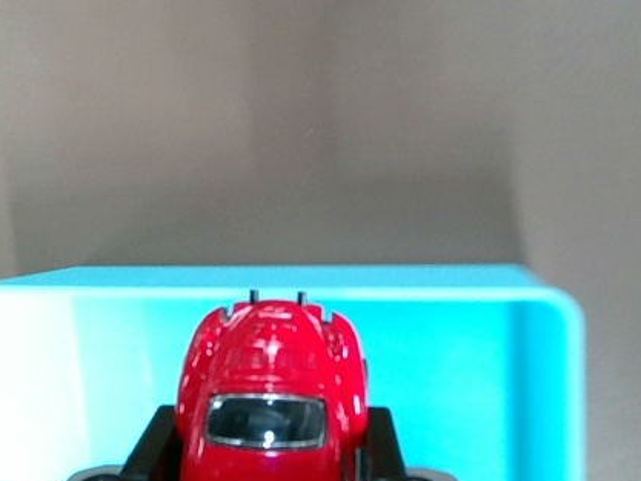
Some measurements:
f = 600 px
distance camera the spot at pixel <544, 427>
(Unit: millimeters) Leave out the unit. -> 284
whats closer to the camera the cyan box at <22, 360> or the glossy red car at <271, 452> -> glossy red car
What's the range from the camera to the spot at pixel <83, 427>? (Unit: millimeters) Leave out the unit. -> 344
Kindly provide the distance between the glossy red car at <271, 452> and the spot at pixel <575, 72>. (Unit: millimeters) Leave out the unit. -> 236
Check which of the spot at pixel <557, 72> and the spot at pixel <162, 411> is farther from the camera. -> spot at pixel <557, 72>
